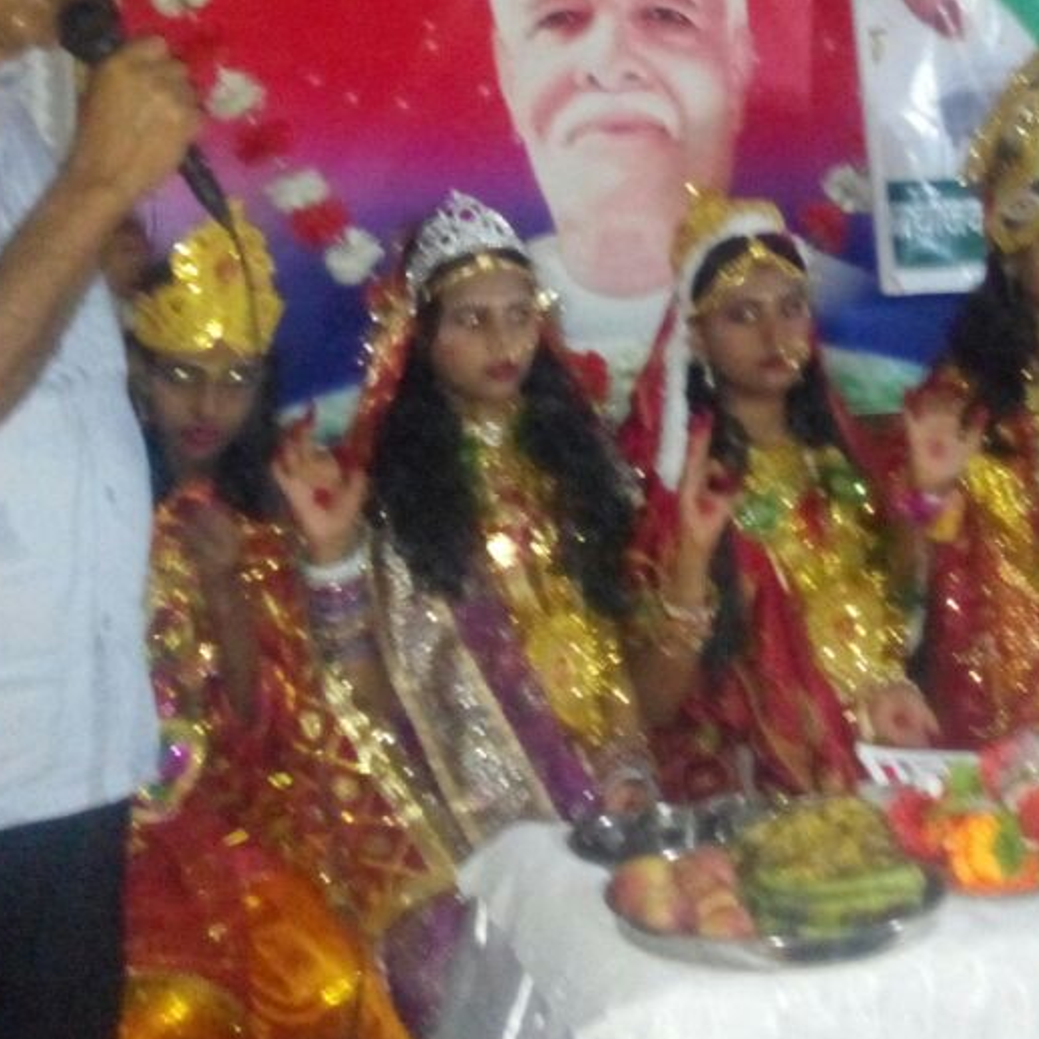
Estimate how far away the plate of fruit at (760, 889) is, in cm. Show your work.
Opposite edges: (604, 892), (937, 872)
Physical size ≈ 32.3 cm
Size in the image = √((937 - 604)² + (892 - 872)²) = 334 px
Focal length ≈ 1920 px
Depth = focal length × physical size / size in the image = 1920 × 32.3 / 334 = 185.7 cm
